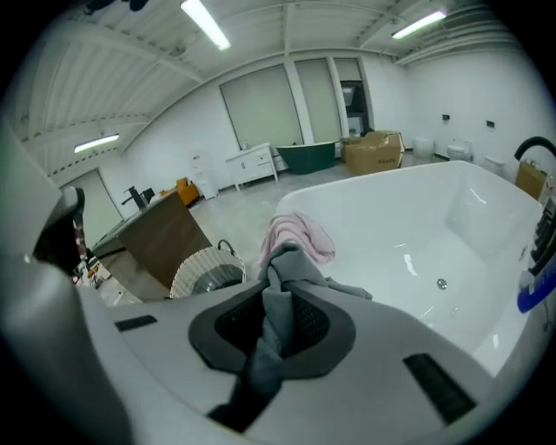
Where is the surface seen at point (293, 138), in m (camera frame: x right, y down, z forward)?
(0.401, -1.953, 2.943)

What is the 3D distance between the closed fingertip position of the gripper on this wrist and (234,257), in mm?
577

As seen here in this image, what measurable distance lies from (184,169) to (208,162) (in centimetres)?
82.3

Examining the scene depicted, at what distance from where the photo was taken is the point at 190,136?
8.904ft

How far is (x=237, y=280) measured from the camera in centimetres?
80.2

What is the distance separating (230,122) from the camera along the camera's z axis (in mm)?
2643

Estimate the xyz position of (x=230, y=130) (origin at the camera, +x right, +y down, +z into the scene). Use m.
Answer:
(-1.119, -2.105, 2.744)

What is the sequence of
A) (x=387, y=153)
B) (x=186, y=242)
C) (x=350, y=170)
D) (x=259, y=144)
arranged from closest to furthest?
(x=186, y=242), (x=387, y=153), (x=350, y=170), (x=259, y=144)

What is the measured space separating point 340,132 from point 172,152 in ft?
14.884

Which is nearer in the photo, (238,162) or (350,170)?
(350,170)

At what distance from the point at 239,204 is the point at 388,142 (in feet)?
8.813

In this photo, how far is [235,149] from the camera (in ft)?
9.787

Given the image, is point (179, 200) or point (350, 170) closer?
point (179, 200)

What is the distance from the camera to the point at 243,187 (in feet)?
10.622

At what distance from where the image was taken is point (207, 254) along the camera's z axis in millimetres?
700

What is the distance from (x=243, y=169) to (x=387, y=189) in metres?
2.733

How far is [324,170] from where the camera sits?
2.583 m

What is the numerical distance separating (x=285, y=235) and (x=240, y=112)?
350.2 cm

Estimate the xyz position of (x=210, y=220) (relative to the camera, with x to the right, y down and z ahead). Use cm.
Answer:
(-113.8, 4.5, 211.5)

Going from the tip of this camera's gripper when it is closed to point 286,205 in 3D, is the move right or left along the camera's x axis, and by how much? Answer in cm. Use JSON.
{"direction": "right", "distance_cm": 4.5}

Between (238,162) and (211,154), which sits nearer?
(238,162)

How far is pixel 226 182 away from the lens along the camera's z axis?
3.433 meters

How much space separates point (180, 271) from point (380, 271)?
110.3cm

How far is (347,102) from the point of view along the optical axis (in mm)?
2436

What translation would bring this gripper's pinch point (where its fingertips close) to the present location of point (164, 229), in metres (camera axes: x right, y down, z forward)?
(-0.602, 0.008, 0.477)

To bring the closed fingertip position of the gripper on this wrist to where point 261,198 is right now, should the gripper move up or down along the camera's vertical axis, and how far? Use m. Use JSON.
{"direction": "up", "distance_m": 0.382}

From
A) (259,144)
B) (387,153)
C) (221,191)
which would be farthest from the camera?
(221,191)
